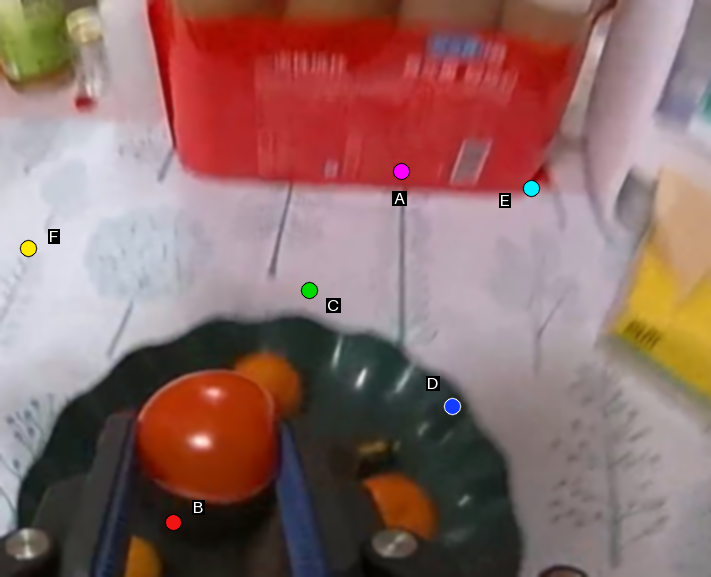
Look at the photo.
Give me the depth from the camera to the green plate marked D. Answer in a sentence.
The green plate marked D appears at a camera distance of 0.295 m.
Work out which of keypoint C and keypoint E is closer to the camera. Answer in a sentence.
Out of keypoint C and keypoint E, closest to the camera is keypoint C.
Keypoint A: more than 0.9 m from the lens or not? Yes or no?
no
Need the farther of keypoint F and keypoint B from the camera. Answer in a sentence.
Of the two, keypoint F and keypoint B, the farther is keypoint F.
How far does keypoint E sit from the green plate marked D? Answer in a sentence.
The Euclidean distance from the green plate marked D to keypoint E measures 0.229 m.
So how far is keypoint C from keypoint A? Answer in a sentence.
The segment joining keypoint C and keypoint A has a length of 0.115 m.
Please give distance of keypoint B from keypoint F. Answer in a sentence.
The actual distance between keypoint B and keypoint F is close to 0.232 m.
